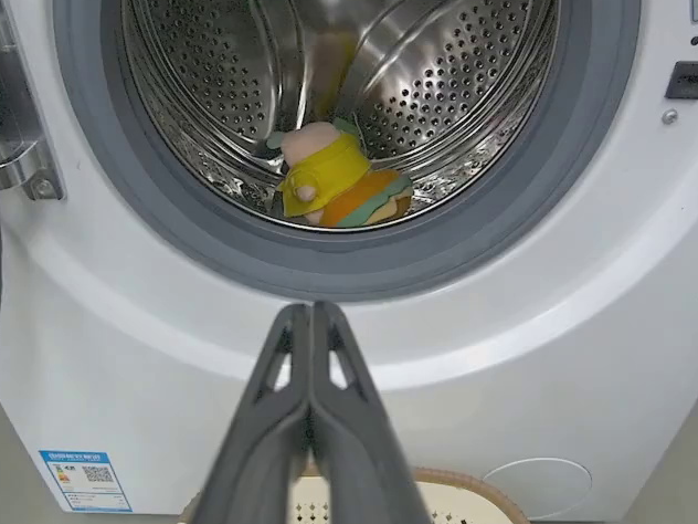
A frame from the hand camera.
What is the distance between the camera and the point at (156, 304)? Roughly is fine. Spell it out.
Seventeen inches
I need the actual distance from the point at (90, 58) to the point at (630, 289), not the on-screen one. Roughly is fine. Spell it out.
Fifteen inches
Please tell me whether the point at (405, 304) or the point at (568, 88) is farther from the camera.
The point at (405, 304)
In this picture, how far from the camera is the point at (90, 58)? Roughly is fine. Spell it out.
Thirteen inches
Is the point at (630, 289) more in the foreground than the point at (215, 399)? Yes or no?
Yes
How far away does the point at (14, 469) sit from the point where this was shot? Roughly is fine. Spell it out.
Twenty-five inches
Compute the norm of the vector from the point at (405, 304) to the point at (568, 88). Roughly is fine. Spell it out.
Seven inches
